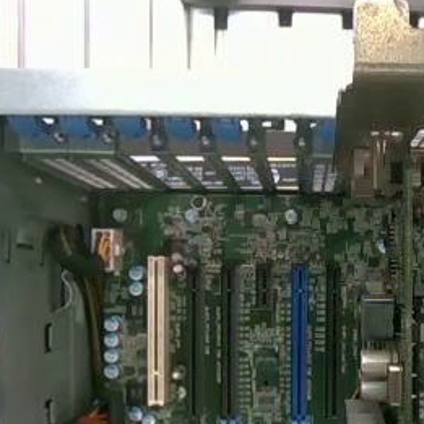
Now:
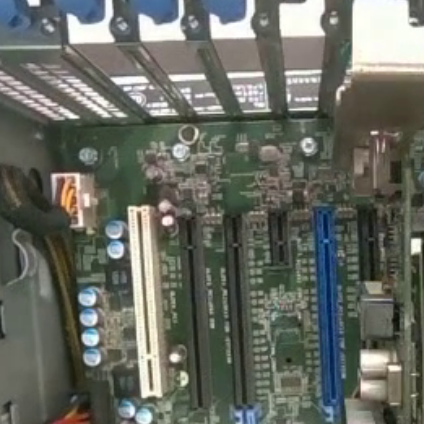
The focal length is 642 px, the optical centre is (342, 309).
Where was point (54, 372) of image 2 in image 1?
[81, 381]
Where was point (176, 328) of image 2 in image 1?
[178, 352]
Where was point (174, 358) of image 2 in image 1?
[175, 375]
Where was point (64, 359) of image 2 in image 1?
[89, 372]
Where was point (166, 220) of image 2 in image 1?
[176, 267]
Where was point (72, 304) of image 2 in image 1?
[98, 329]
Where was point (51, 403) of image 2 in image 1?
[78, 405]
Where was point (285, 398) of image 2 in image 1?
[261, 413]
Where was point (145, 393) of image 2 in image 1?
[151, 402]
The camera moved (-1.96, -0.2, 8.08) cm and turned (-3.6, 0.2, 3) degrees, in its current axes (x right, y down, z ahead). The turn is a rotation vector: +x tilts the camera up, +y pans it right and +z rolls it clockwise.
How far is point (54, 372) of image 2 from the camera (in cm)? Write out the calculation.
Same point in image 1: (81, 381)
Lens distortion: small
With the camera's turn undone = (81, 381) rotated by (3.6, -0.2, -3) degrees = (83, 354)
Parallax in x = 83 - 54 = 29 px
Pixels from centre = 83 - 342 = -259 px
Depth = (focal length × move right - pixels from centre × move ahead) / parallax = (642 × (-1.96) - (-259) × 8.08) / 29 = (-1258.32 - (-2092.72)) / 29 = 834.4 / 29 = 28.8 cm
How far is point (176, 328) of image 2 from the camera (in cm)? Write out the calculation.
Same point in image 1: (178, 352)
Lens distortion: small
With the camera's turn undone = (178, 352) rotated by (3.6, -0.2, -3) degrees = (177, 320)
Parallax in y = 320 - 328 = -8 px, too small to triangulate
Estimated depth ≈ 29.8 cm
